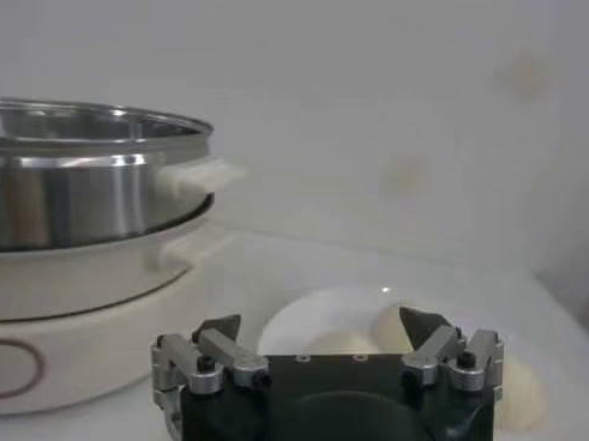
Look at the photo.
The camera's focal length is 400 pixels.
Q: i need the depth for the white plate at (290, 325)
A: I'd say 47.1 cm.
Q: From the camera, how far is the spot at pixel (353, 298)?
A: Looks like 52.5 cm.
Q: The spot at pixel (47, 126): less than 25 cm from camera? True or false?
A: False
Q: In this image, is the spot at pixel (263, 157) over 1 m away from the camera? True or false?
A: False
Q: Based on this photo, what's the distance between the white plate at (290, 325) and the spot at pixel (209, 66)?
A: Approximately 46.2 cm.
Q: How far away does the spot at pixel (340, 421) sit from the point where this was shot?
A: Roughly 12.6 cm from the viewpoint.
